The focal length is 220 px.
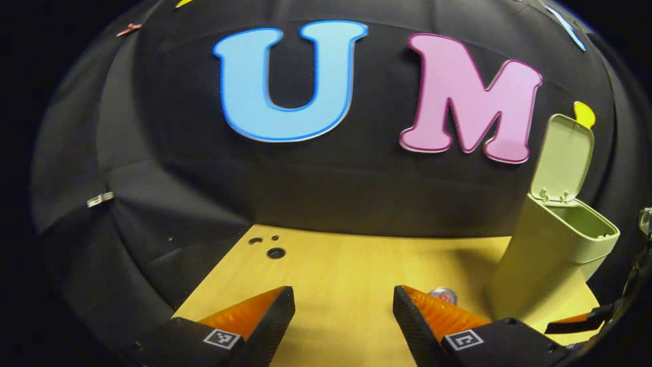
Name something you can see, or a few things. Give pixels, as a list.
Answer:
- bin (552, 263)

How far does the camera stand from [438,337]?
0.065 meters

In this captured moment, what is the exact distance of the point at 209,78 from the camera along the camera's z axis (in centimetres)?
40.1

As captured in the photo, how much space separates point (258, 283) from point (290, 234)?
0.238 metres

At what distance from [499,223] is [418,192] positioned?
11.48 inches

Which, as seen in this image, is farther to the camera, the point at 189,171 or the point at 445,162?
the point at 189,171

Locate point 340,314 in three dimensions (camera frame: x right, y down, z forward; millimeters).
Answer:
(25, 298, 353)

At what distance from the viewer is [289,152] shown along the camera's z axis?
0.486 m

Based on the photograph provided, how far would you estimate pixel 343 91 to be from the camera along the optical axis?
1.291 feet

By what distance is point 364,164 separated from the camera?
0.475 metres

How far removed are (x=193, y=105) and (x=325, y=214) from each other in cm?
49.8

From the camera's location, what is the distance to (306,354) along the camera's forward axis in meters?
0.253

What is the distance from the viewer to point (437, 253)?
52.2cm

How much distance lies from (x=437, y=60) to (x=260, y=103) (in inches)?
15.28

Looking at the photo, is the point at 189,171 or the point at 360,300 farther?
the point at 189,171

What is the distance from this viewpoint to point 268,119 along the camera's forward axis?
1.441 feet

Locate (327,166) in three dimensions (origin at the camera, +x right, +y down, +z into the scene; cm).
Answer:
(0.4, -4.4, 49.2)
